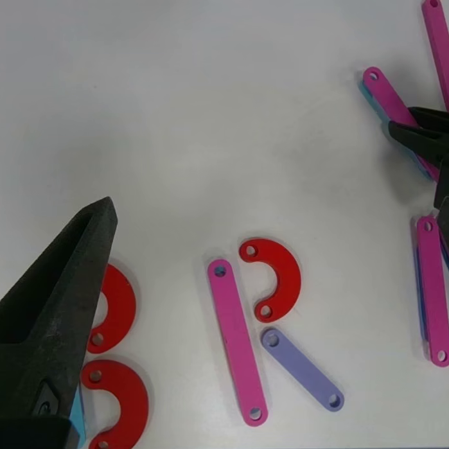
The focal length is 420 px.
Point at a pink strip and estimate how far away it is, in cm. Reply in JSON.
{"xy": [219, 270], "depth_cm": 33.4}
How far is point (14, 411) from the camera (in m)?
0.066
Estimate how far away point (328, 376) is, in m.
0.342
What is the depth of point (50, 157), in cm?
32.7
